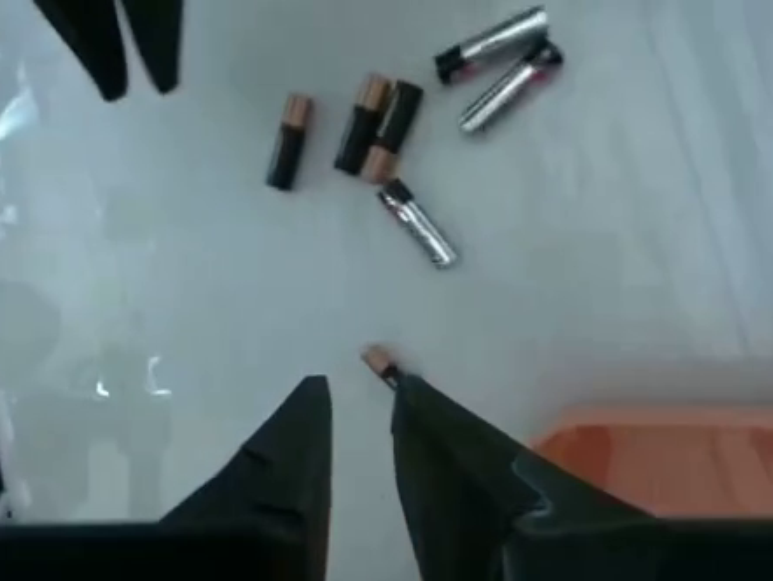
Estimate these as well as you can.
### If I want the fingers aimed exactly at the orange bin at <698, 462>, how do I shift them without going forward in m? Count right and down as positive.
0.156, 0.088

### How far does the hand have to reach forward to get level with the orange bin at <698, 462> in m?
0.110

